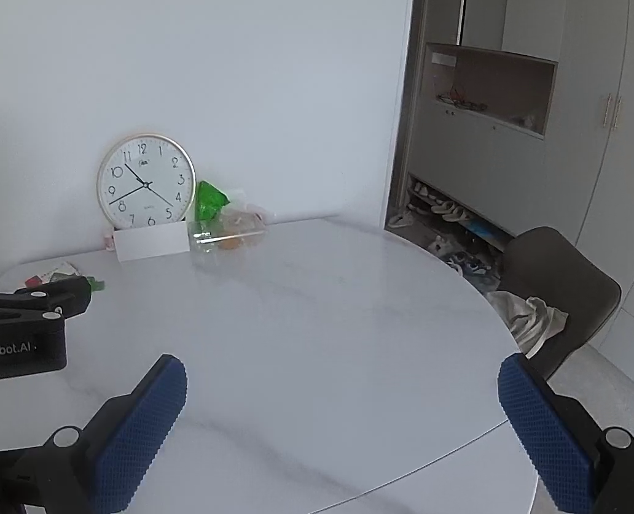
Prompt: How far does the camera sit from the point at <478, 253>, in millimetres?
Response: 2492 mm

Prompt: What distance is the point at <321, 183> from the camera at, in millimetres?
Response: 1122 mm

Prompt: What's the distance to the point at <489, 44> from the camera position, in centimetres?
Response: 194.3 cm

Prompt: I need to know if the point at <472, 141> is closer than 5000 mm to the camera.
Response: yes

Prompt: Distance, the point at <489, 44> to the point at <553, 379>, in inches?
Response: 78.7 in

